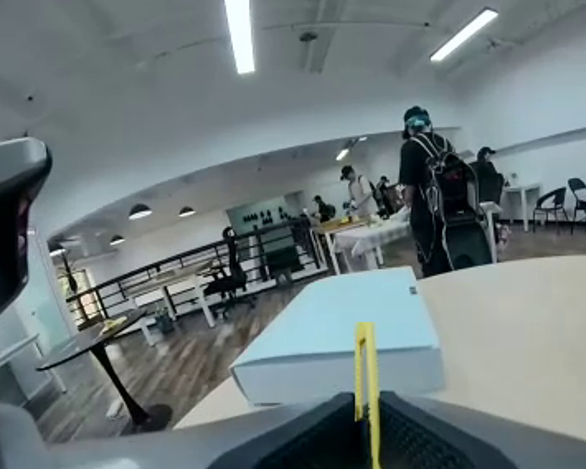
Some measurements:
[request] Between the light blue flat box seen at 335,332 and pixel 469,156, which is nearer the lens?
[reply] light blue flat box seen at 335,332
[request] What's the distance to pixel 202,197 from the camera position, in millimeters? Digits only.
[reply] 6090
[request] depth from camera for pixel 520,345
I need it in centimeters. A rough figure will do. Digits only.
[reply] 20
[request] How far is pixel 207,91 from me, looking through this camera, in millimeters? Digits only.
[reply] 3744
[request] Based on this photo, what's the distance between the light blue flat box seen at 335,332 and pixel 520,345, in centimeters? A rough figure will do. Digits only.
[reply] 24
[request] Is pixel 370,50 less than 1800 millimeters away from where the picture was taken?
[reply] No.
